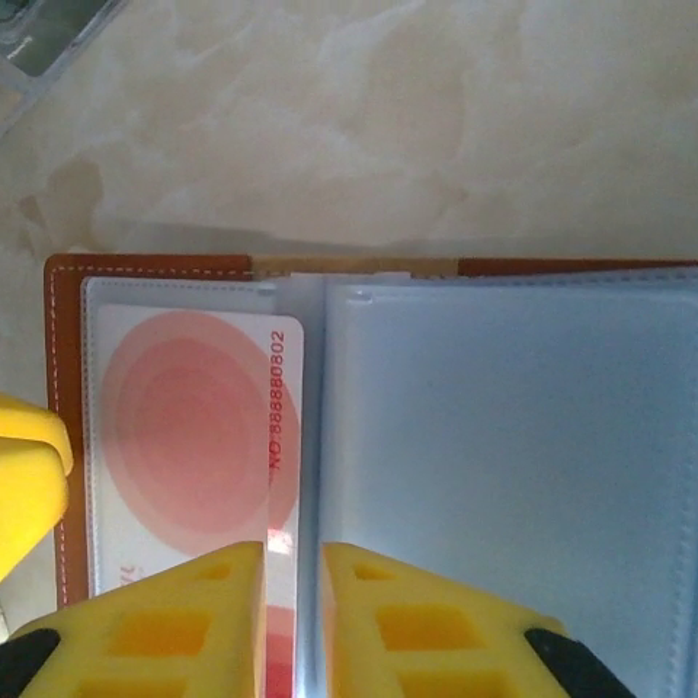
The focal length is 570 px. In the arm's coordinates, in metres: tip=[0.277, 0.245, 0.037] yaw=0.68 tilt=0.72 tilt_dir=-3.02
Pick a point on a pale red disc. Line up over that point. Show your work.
Pale red disc: at (191, 422)
Spot straight below the gripper: (339, 542)
Offset right in the picture: about -0.036 m
Offset up in the picture: about 0.019 m
Picture right, in the arm's axes = (cos(yaw), sin(yaw)) = (cos(0.68), sin(0.68)) = (0.778, 0.629)
Picture up, in the arm's axes = (-sin(yaw), cos(yaw)) = (-0.629, 0.778)
Move = offset right * picture right + offset up * picture up = -0.036 * (0.778, 0.629) + 0.019 * (-0.629, 0.778) = (-0.040, -0.008) m
Goal = tip + move = (0.277, 0.245) + (-0.040, -0.008) = (0.237, 0.237) m
Distance to move = sqrt((-0.040)^2 + (-0.008)^2) = 0.041 m
Lined up before the move (within 0.02 m)? 0.041 >= 0.02, so no
